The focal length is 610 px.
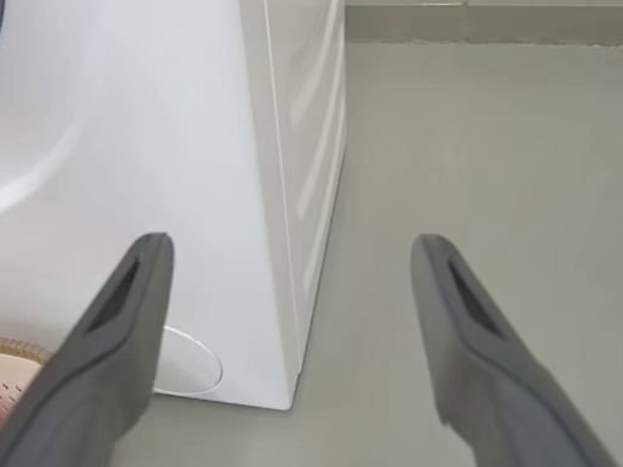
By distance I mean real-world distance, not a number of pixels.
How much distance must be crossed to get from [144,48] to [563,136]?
0.724 meters

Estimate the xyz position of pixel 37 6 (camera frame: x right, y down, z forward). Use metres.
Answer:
(-0.157, -0.129, 0.327)

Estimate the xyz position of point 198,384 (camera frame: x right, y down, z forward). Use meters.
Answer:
(-0.102, 0.134, 0.539)

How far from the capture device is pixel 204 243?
0.412 m

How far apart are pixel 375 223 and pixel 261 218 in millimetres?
393

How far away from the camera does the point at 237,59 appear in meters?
0.313

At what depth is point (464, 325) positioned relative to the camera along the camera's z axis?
91 millimetres

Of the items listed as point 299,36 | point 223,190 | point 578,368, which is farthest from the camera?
point 578,368

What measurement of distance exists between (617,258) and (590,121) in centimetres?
28.8

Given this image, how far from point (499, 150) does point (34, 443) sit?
0.865m

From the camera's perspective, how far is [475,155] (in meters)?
0.863

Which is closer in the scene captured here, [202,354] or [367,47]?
[202,354]

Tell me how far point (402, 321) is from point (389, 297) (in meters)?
0.035

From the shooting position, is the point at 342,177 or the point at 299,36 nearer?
the point at 299,36

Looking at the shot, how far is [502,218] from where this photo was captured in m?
0.762

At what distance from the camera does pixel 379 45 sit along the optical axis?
3.703 ft

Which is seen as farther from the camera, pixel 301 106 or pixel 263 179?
pixel 301 106

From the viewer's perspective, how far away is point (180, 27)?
304 mm

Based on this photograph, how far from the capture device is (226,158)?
1.177ft

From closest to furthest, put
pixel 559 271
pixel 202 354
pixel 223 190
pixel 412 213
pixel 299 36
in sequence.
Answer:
pixel 223 190 < pixel 299 36 < pixel 202 354 < pixel 559 271 < pixel 412 213

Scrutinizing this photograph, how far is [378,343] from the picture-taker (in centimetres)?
63.1

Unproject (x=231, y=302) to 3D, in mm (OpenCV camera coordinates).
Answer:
(-61, 51, 452)

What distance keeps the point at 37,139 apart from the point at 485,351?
1.229 ft
